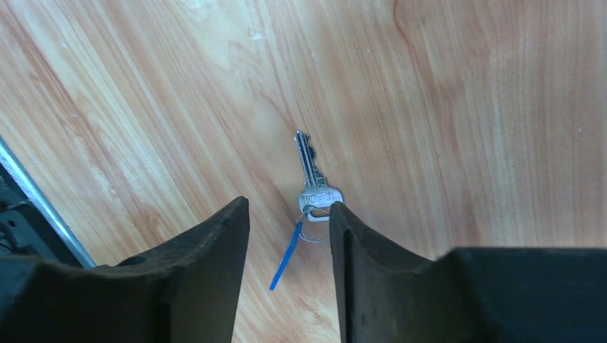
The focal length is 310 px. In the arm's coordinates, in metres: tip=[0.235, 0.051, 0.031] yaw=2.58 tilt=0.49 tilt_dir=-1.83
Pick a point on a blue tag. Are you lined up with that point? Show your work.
Blue tag: at (300, 224)
Going straight down, the gripper lands at: (296, 186)
Offset right in the image ≈ 0.002 m
Offset up in the image ≈ -0.024 m
Image right, in the arm's axes = (cos(yaw), sin(yaw)) = (cos(2.58), sin(2.58)) = (-0.846, 0.533)
Image up, in the arm's axes = (-sin(yaw), cos(yaw)) = (-0.533, -0.846)
Move = offset right × image right + offset up × image up = 0.002 × (-0.846, 0.533) + (-0.024) × (-0.533, -0.846) = (0.011, 0.021) m
Target = tip + move = (0.235, 0.051) + (0.011, 0.021) = (0.246, 0.072) m
Length of the move = √(0.011² + 0.021²) = 0.024 m
Lined up (within 0.02 m)? 0.024 ≥ 0.02, so no
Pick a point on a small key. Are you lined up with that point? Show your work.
Small key: at (319, 196)
Going straight down, the gripper lands at: (296, 186)
Offset right in the image ≈ 0.013 m
Offset up in the image ≈ -0.004 m
Image right, in the arm's axes = (cos(yaw), sin(yaw)) = (cos(2.58), sin(2.58)) = (-0.846, 0.533)
Image up, in the arm's axes = (-sin(yaw), cos(yaw)) = (-0.533, -0.846)
Move = offset right × image right + offset up × image up = 0.013 × (-0.846, 0.533) + (-0.004) × (-0.533, -0.846) = (-0.009, 0.010) m
Target = tip + move = (0.235, 0.051) + (-0.009, 0.010) = (0.226, 0.061) m
Length of the move = √((-0.009)² + 0.010²) = 0.013 m
Lined up (within 0.02 m)? 0.013 < 0.02, so yes
